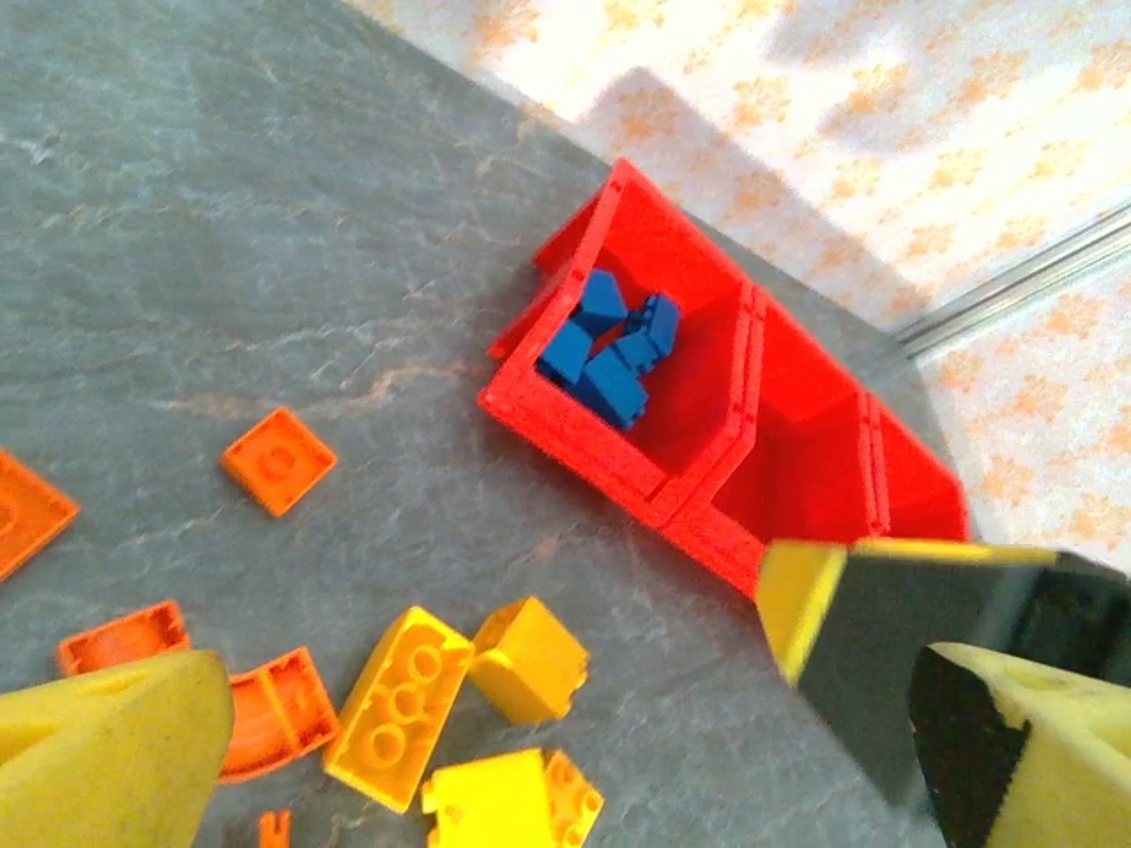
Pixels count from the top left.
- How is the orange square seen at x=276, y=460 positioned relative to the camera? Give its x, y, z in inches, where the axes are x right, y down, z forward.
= (-4.4, 0.5, 10.8)
